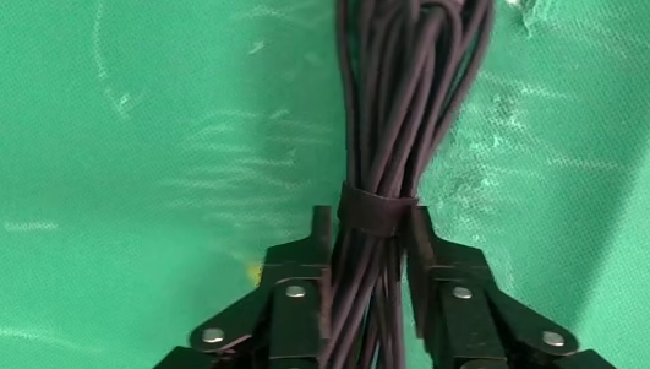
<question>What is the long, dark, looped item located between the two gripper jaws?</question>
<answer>It appears to be a bundled length of cable.</answer>
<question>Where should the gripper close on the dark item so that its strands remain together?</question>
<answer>Around the band that binds it</answer>
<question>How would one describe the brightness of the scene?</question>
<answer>Bright enough to see clearly</answer>
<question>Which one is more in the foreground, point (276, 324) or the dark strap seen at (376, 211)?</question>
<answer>Should be point (276, 324).</answer>
